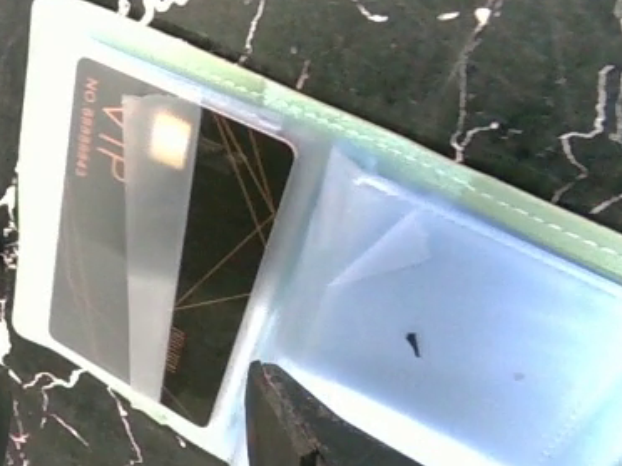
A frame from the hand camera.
- pixel (346,15) depth (from camera): 13.9 centimetres
- measured depth of pixel (427,151): 14.2 centimetres
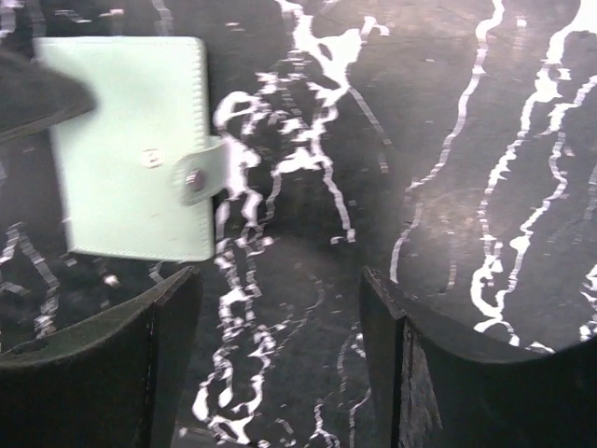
- pixel (106,382) depth (from camera): 7.3 centimetres
- measured depth of pixel (38,41): 18.8 centimetres
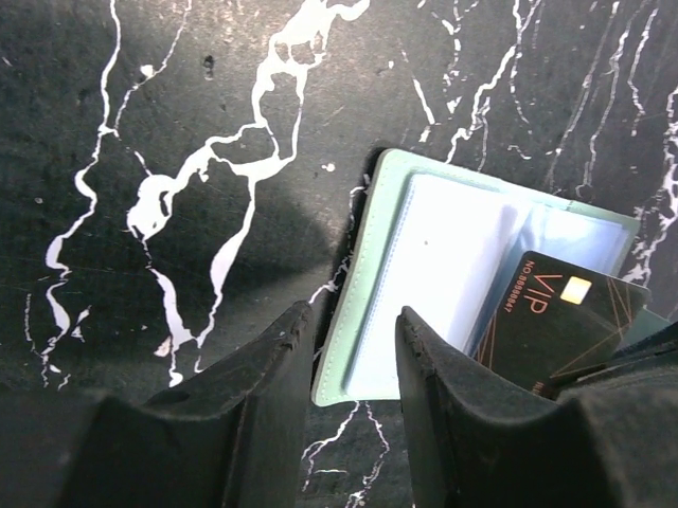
- pixel (451,269) depth (from camera): 18.8 centimetres
- measured depth of pixel (246,149): 14.4 centimetres
